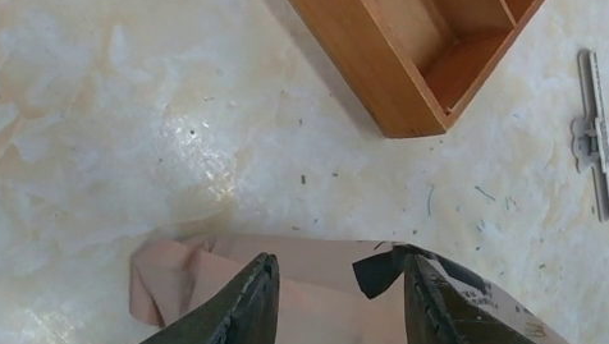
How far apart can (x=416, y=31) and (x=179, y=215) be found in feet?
0.606

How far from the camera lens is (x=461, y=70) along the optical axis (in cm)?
32.4

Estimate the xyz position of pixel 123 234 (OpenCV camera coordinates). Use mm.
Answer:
(-80, 28, 251)

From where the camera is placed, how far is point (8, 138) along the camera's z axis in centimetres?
22.7

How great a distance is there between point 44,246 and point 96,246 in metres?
0.020

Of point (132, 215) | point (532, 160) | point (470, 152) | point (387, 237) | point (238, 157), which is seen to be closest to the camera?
point (132, 215)

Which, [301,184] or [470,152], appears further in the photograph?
[470,152]

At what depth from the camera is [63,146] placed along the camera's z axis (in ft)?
0.781

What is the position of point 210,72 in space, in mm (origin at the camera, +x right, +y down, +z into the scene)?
(-45, -48, 274)

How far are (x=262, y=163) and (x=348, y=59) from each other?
0.239ft

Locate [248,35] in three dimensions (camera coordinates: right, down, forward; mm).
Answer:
(-28, -69, 285)

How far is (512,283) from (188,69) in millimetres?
281

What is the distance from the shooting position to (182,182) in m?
0.266

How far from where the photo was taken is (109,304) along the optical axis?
9.73 inches

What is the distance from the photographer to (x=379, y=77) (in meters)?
0.295

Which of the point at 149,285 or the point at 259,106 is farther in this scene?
the point at 259,106

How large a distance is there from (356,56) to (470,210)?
0.147 m

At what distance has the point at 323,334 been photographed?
0.690 ft

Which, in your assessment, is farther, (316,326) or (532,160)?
(532,160)

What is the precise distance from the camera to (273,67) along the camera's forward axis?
29.3 centimetres

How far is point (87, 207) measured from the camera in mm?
243

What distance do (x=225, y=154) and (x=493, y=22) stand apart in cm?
18.1

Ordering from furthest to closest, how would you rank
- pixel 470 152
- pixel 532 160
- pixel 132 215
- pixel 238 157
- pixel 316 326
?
pixel 532 160 → pixel 470 152 → pixel 238 157 → pixel 132 215 → pixel 316 326
